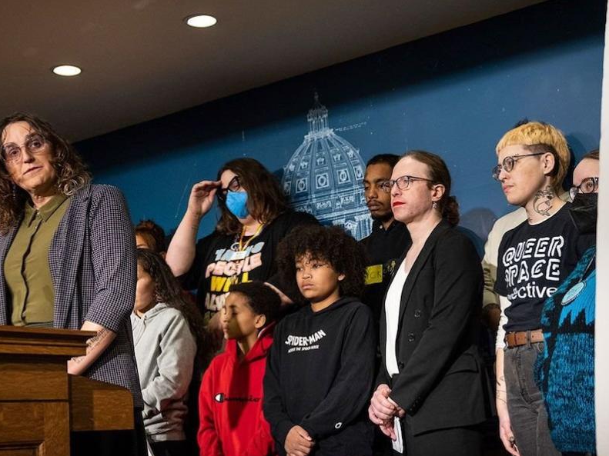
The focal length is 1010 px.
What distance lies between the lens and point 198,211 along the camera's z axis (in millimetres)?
5667

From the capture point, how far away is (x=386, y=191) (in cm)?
477

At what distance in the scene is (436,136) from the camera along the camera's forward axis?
5.15 metres

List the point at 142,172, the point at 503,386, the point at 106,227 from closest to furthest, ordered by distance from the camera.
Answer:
the point at 106,227, the point at 503,386, the point at 142,172

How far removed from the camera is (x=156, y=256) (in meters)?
5.13

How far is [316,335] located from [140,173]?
2.97m

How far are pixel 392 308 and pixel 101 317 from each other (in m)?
1.56

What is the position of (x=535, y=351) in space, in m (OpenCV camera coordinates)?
(0.76, 0.40, 3.28)

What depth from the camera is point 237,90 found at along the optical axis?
6.12 m

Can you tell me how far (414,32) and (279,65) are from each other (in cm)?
87

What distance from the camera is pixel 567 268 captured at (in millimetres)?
3313

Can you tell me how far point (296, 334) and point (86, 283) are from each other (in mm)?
1583

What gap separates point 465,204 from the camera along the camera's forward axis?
495cm

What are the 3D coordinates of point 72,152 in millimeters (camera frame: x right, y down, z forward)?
(-666, -218, 2951)

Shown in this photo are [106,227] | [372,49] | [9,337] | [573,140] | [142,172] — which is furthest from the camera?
[142,172]

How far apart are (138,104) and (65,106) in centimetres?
45

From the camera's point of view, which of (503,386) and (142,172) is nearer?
(503,386)

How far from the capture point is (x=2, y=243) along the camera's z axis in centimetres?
297

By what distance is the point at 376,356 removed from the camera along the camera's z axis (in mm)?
4003

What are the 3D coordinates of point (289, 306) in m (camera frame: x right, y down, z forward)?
(-0.07, 0.36, 4.63)

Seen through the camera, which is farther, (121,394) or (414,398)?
(414,398)

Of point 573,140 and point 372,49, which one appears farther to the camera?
point 372,49

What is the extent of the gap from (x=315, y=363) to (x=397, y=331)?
1.40ft
